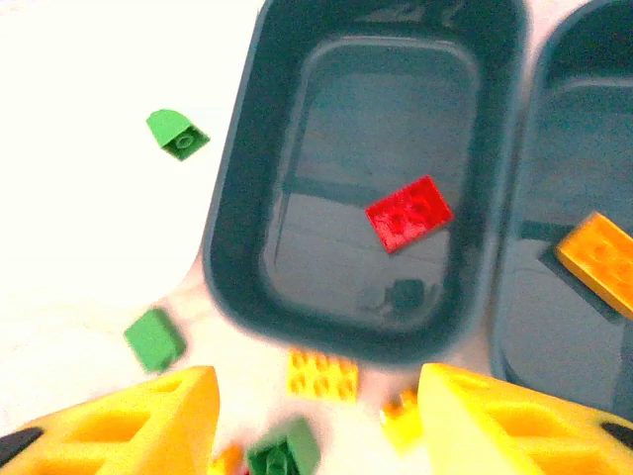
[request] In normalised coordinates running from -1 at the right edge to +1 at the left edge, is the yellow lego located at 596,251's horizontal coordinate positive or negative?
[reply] negative
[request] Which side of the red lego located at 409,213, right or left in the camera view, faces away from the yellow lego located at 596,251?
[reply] left
